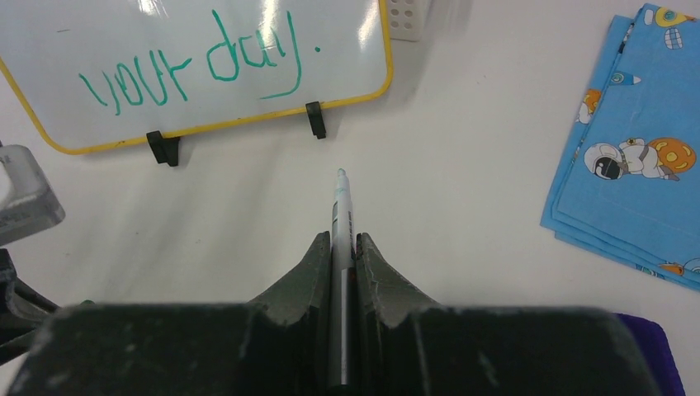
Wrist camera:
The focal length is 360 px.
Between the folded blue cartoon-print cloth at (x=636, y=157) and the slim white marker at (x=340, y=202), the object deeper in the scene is the folded blue cartoon-print cloth.
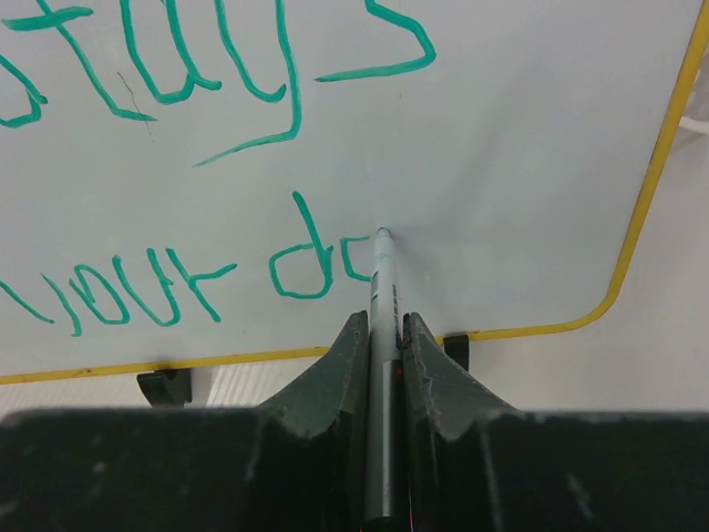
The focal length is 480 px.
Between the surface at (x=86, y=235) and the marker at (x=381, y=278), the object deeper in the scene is the surface at (x=86, y=235).
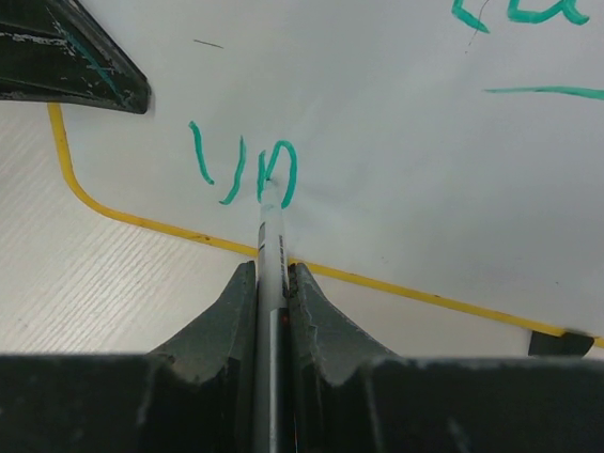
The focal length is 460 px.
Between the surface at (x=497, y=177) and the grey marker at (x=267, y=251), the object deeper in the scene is the surface at (x=497, y=177).
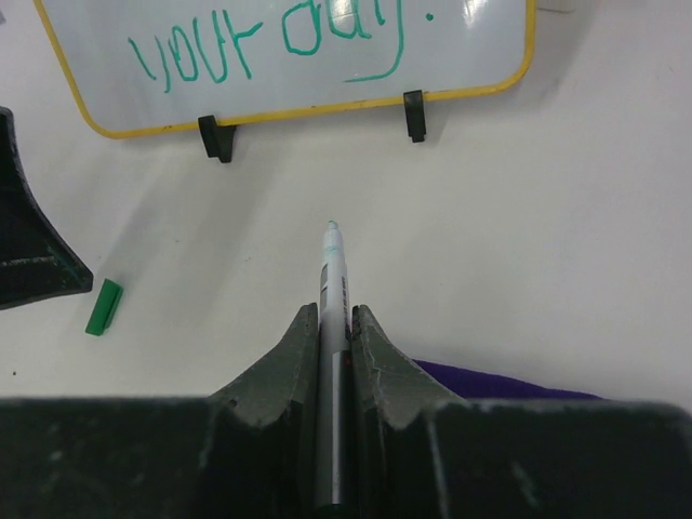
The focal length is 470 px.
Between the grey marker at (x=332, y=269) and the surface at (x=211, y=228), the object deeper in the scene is the surface at (x=211, y=228).
